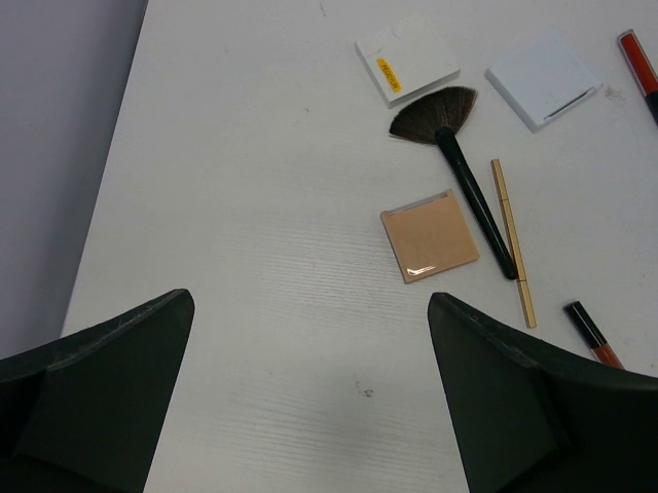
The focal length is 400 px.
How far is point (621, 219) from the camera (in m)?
0.346
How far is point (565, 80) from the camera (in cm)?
36.4
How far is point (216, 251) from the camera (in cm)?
37.0
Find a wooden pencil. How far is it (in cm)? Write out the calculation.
Location: (512, 240)
Opposite edges: (495, 160), (532, 327)
Size in the image = √((532 − 495)² + (327 − 160)²) = 171 px
Real size ≈ 15.0 cm
Distance from the camera = focal length × real size / size in the image = 400 × 15.0 / 171 = 35.1 cm
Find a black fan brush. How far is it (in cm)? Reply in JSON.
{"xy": [452, 154], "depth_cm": 35.9}
